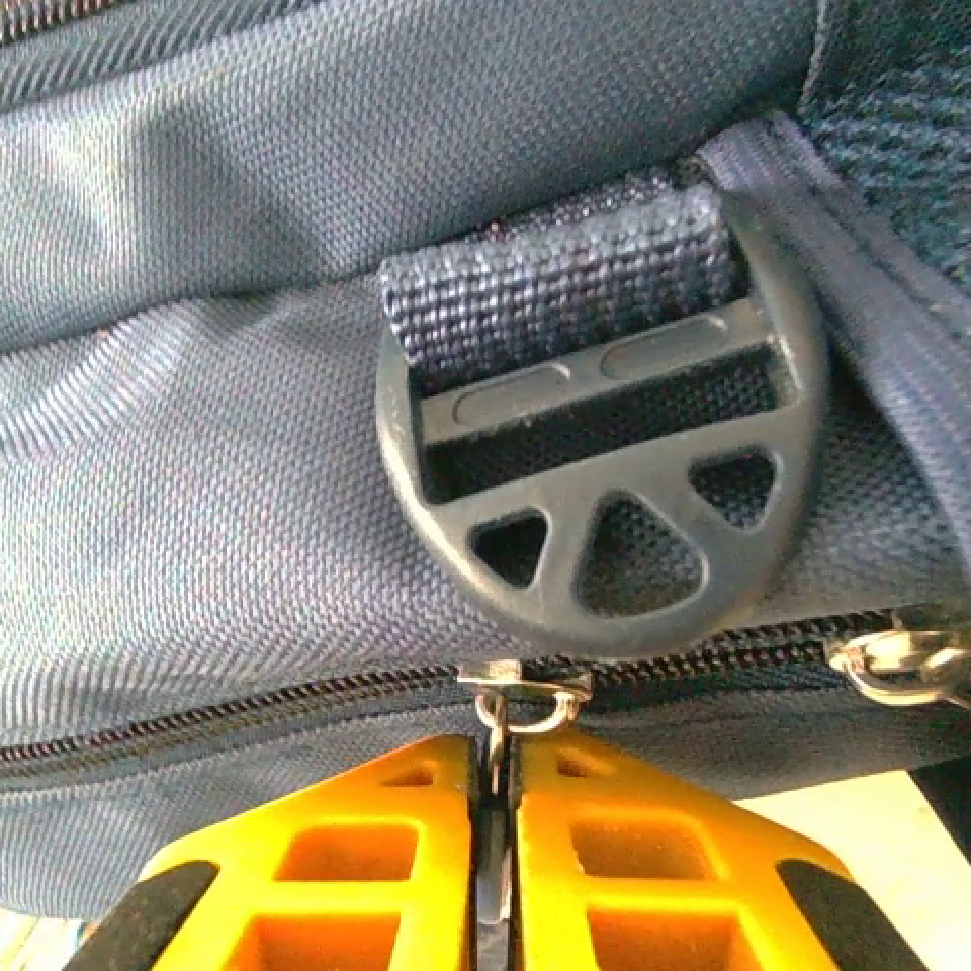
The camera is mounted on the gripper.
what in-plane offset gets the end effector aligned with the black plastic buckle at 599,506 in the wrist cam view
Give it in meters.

Roughly 0.008m right and 0.041m up.

